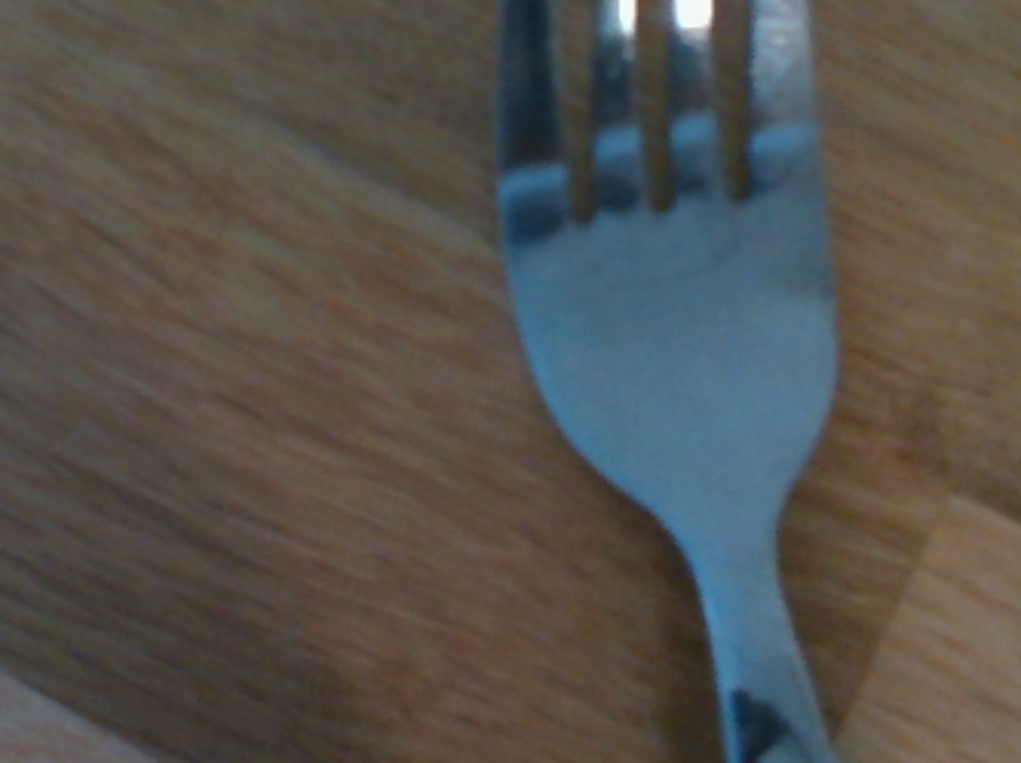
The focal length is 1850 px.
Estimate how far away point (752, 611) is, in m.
0.16
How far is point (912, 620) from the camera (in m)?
0.16
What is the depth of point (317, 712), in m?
0.16
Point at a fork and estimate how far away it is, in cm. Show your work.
Pixel: (673, 326)
Edges: (517, 320), (832, 296)
Apparent size = sqrt((832 - 517)^2 + (320 - 296)^2) = 316 px
Physical size: about 2.8 cm
Depth = focal length * physical size / apparent size = 1850 * 2.8 / 316 = 16.4 cm
